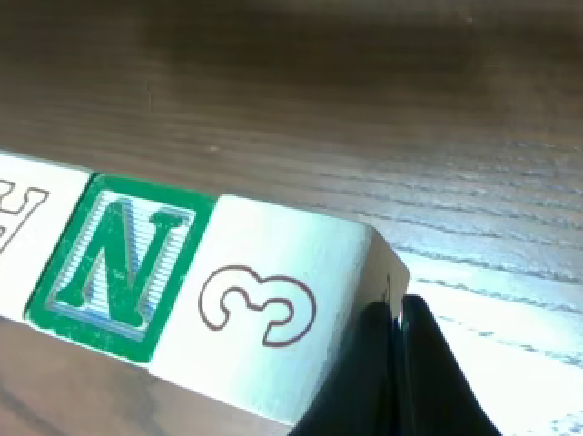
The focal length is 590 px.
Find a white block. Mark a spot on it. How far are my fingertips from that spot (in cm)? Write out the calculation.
Where the fingertips would meet: at (378, 348), depth ~ 9.5 cm
White block: at (295, 267), depth ~ 9.1 cm
Forward = object depth - fingertip depth = 9.1 - 9.5 = -0.4 cm
Right of the fingertips ~ -1.3 cm
Down from the fingertips ~ -1.4 cm
Total distance = sqrt(forward**2 + right**2 + down**2) = sqrt((-0.4)**2 + (-1.3)**2 + (-1.4)**2) = 2.0 cm
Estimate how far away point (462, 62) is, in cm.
17.4
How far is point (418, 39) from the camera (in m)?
0.18
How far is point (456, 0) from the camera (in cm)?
17.3
